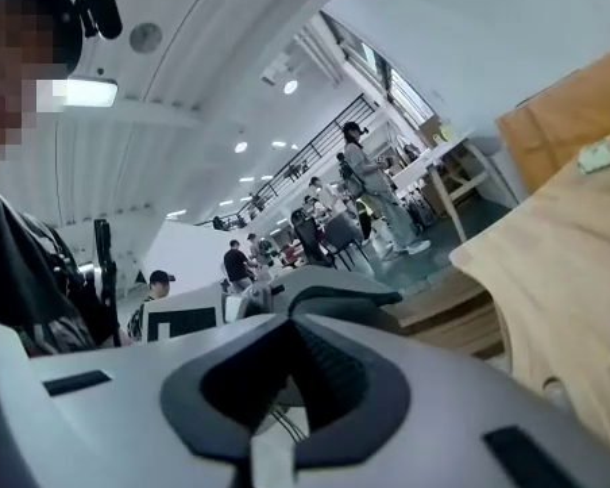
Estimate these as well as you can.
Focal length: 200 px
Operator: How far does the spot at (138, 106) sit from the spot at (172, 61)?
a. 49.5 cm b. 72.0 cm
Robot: a. 49.5 cm
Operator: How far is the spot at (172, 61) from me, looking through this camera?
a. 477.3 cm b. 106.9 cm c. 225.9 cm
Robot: b. 106.9 cm
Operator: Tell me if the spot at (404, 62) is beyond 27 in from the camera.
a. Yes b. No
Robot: a. Yes
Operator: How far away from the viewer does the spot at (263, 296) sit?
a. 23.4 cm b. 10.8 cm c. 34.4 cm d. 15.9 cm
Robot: d. 15.9 cm
